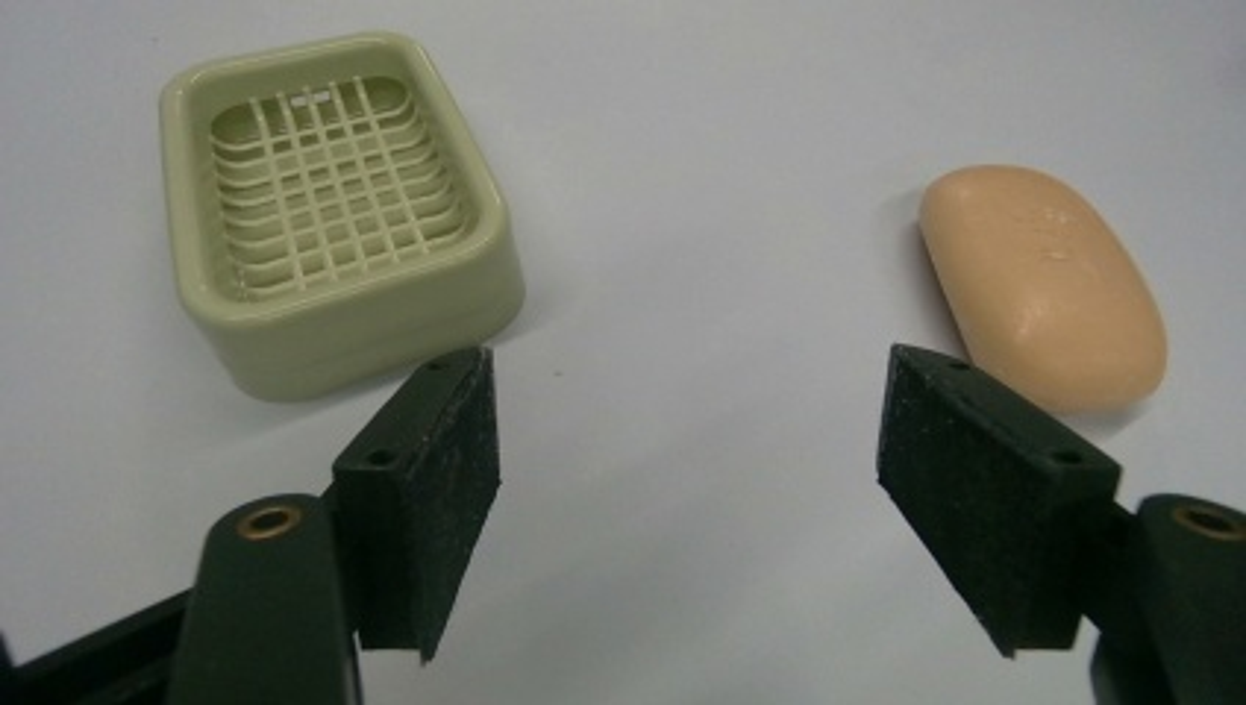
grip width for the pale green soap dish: 3.3 inches
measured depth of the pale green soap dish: 8.5 inches
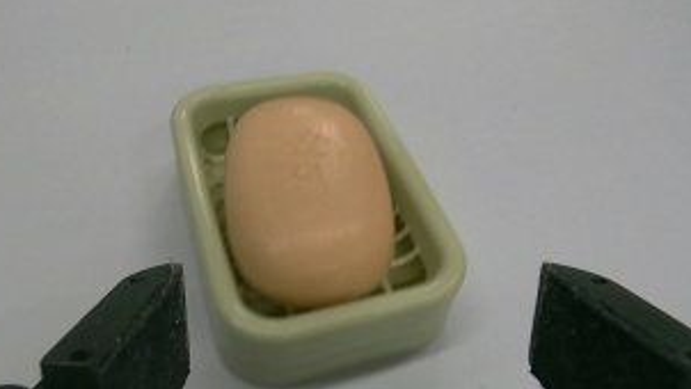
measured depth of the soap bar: 6.4 inches
